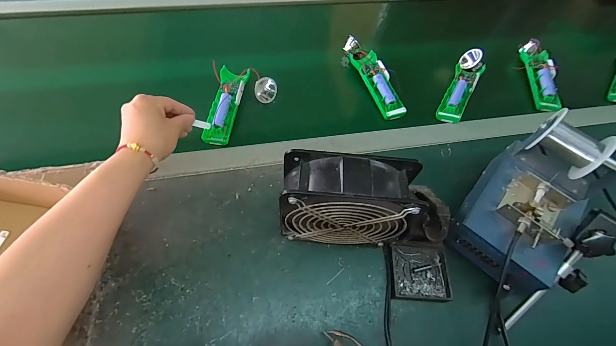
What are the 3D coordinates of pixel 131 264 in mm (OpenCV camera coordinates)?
(-223, 116, 367)

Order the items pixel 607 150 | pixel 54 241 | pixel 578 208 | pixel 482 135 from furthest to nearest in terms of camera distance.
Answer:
pixel 482 135 → pixel 578 208 → pixel 607 150 → pixel 54 241

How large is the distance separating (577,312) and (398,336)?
1.344ft

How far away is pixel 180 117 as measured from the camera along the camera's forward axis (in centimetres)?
38.5

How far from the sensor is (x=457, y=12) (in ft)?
2.298

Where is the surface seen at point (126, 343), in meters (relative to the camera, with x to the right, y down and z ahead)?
(-0.202, 0.190, 0.324)

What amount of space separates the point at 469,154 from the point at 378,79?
0.630 feet

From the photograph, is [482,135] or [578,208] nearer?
[578,208]

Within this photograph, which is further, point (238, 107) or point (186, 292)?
point (238, 107)

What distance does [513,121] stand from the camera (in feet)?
1.498

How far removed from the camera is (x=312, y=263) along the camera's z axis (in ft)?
1.267

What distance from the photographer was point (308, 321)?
0.351m

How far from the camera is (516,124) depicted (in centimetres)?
45.0

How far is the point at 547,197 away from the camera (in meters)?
0.342

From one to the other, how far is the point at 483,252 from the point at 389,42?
547mm

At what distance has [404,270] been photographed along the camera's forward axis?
0.383 m

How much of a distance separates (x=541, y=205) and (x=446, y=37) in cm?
52.4

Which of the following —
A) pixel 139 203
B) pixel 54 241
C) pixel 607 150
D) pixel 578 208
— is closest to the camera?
pixel 54 241

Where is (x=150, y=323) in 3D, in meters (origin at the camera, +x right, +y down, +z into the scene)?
(-0.182, 0.174, 0.337)

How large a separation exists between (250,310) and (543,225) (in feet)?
1.152

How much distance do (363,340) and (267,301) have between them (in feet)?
0.402

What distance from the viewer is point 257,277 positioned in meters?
0.372
